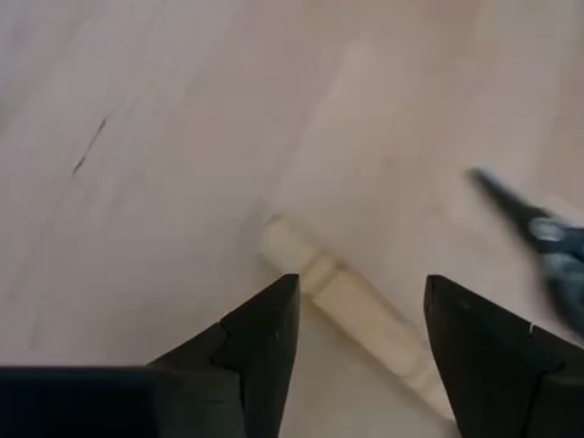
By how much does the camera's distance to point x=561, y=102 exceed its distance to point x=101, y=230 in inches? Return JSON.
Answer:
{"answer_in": 1.2}
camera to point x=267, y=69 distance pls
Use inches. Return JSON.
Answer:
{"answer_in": 6.3}
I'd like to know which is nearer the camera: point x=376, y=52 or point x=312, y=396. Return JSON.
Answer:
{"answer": "point x=312, y=396"}
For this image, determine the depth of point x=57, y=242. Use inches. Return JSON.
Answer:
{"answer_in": 5.5}
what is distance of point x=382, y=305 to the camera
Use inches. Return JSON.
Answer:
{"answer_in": 5.8}
